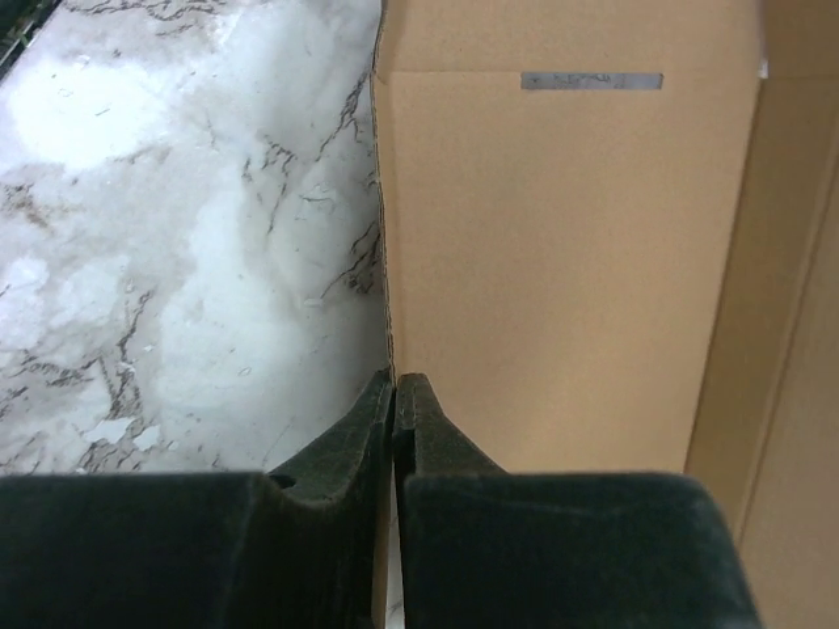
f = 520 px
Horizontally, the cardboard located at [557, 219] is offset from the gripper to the right.
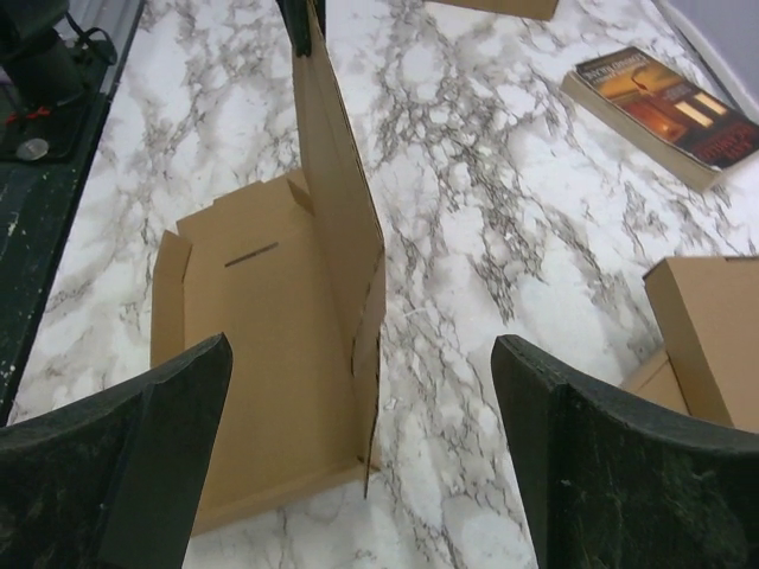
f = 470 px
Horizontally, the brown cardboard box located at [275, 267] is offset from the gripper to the left.
